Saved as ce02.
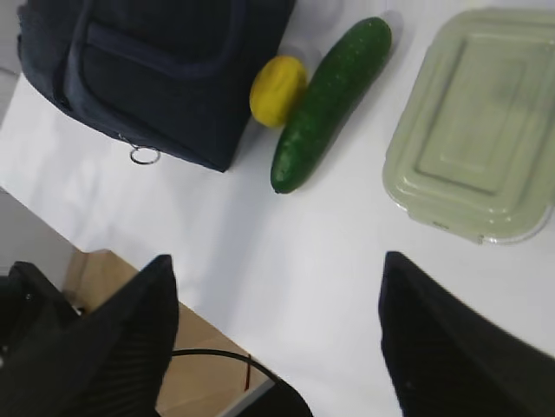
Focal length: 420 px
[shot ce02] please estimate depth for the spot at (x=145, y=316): Approximately 9.5 cm
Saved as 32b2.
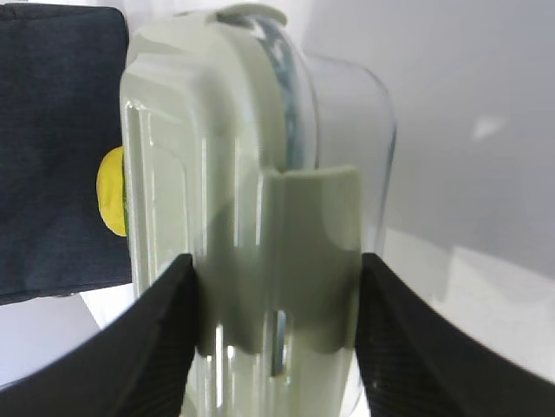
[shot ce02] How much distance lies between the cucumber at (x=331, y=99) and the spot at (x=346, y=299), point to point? Approximately 16.7 cm
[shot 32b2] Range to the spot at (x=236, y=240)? Approximately 9.7 cm
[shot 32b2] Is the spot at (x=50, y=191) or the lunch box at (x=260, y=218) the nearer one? The lunch box at (x=260, y=218)
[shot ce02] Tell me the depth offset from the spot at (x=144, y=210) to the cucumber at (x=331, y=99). Approximately -16.1 cm
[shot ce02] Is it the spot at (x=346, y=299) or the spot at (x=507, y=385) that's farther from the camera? The spot at (x=346, y=299)
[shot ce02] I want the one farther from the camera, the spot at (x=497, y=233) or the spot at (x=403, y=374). The spot at (x=497, y=233)
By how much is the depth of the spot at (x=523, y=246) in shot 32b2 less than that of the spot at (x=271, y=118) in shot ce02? 29.0 cm
